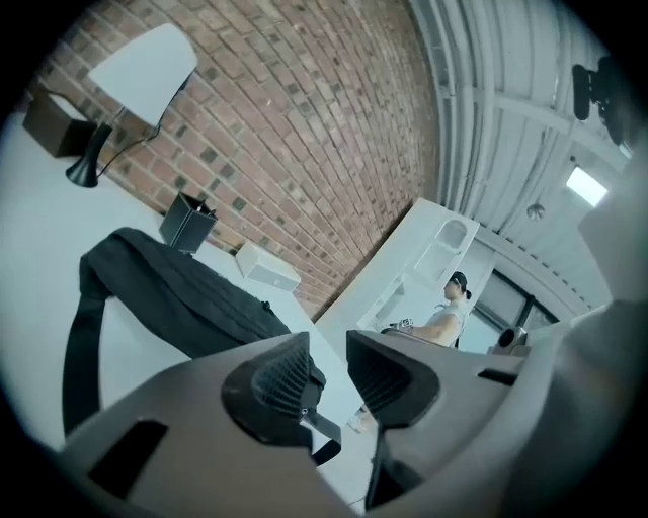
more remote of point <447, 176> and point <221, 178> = Point <447, 176>
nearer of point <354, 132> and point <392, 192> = Point <354, 132>
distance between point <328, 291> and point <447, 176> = 183.3 centimetres
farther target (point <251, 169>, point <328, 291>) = Point <328, 291>
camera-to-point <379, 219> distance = 108.8 centimetres
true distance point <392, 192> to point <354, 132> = 57.1 centimetres
